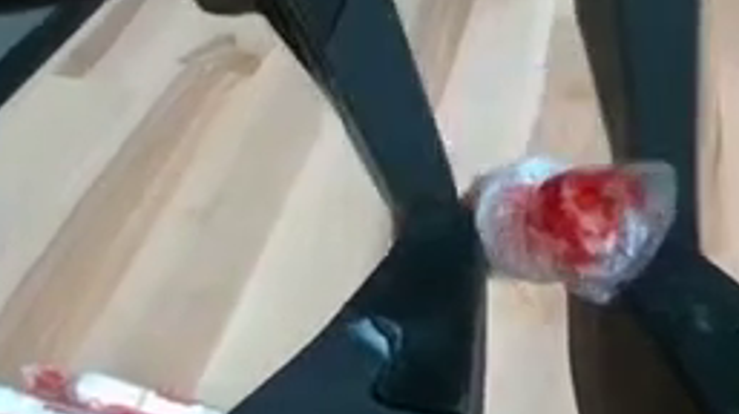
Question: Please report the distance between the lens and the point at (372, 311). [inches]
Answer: 3.0 in

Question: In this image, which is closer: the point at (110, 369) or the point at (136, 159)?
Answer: The point at (110, 369)

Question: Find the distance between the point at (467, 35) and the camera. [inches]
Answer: 18.9 in

